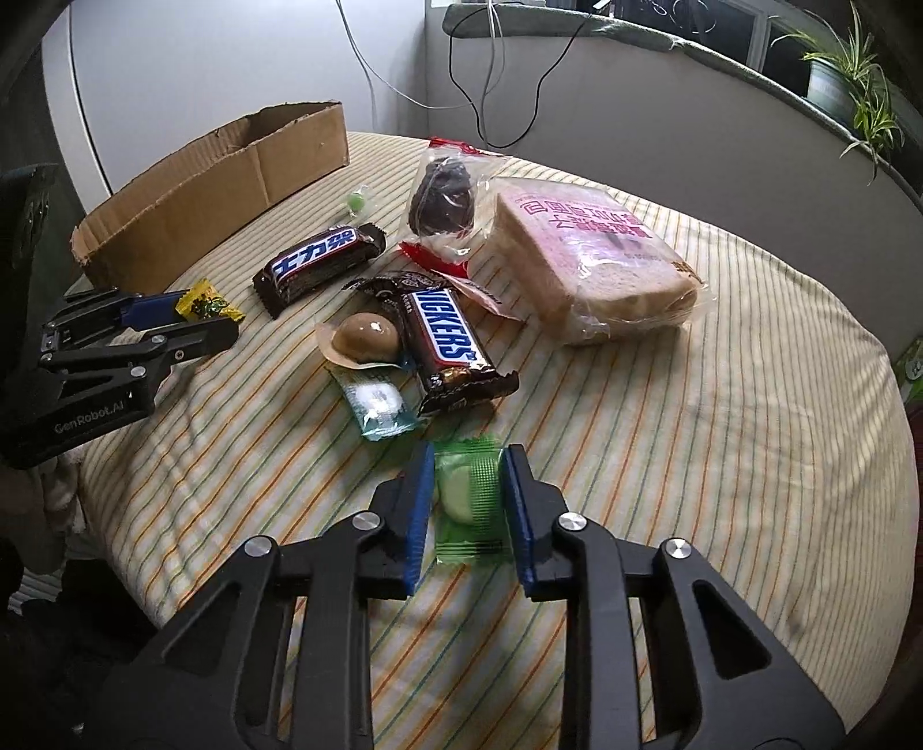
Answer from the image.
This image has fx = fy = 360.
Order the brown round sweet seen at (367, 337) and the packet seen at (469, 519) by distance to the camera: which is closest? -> The closer one is the packet.
